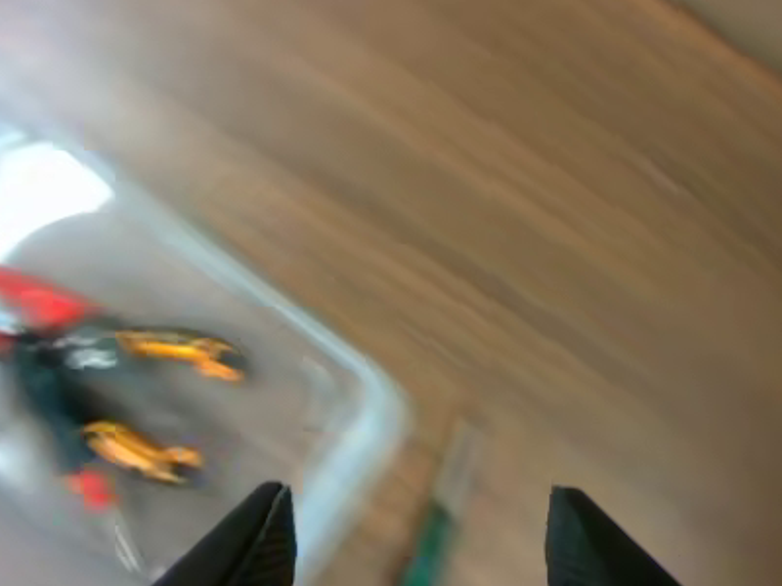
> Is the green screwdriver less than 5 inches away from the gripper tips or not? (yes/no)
No
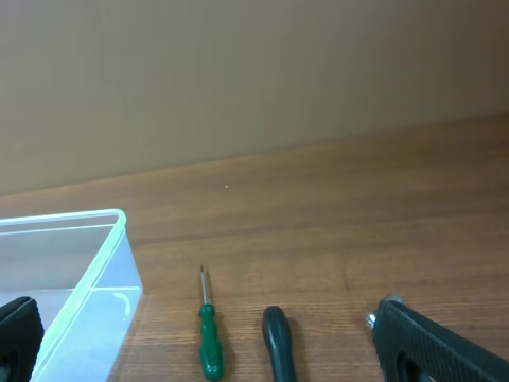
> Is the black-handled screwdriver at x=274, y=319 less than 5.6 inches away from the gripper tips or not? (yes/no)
No
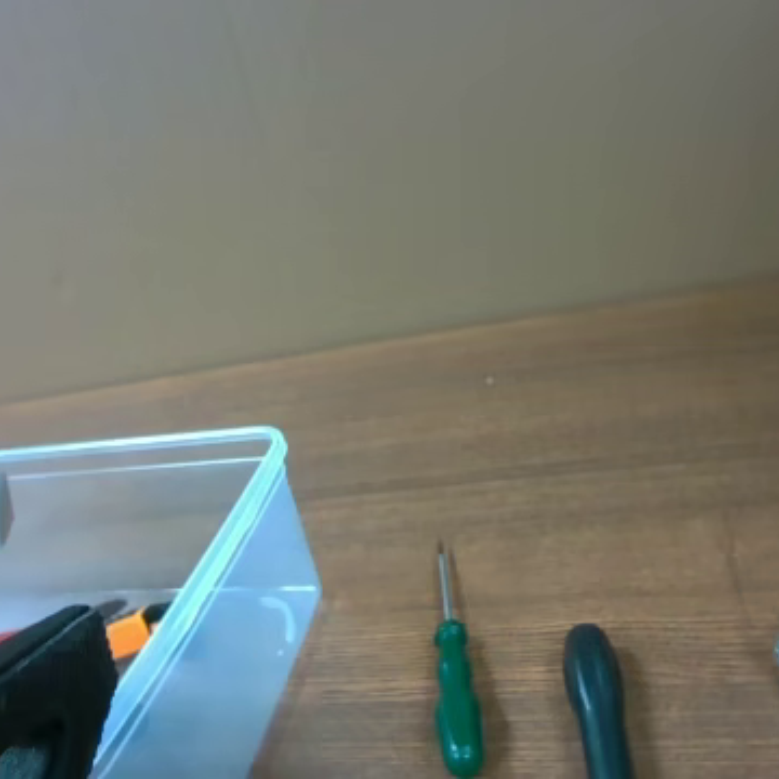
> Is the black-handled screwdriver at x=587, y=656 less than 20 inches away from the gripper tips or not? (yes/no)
Yes
